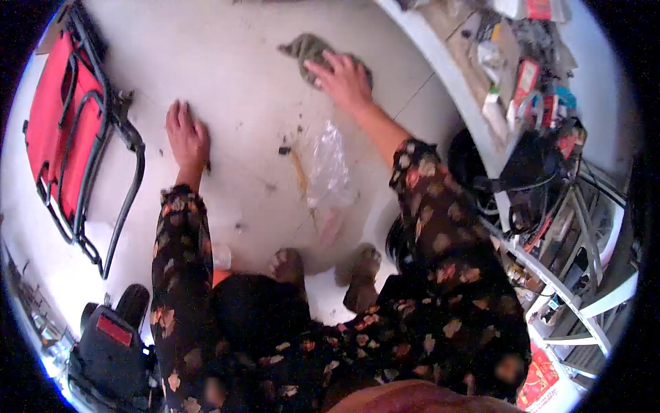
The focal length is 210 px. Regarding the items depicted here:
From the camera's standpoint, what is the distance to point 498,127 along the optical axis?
9.50 inches

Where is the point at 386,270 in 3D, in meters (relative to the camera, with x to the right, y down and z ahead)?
(0.212, 0.238, 0.666)

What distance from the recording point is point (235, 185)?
1.600 ft

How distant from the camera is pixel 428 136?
0.494 m

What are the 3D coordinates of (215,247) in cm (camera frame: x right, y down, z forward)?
(-30.3, 13.5, 53.3)

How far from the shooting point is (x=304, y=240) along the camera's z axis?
59.8 centimetres

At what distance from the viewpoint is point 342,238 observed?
2.091 ft

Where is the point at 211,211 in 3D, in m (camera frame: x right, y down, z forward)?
(-0.292, 0.032, 0.499)

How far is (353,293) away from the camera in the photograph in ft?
2.273

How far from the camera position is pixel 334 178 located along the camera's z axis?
0.526 metres

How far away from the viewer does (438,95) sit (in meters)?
0.444

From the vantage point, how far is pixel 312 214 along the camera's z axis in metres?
0.564
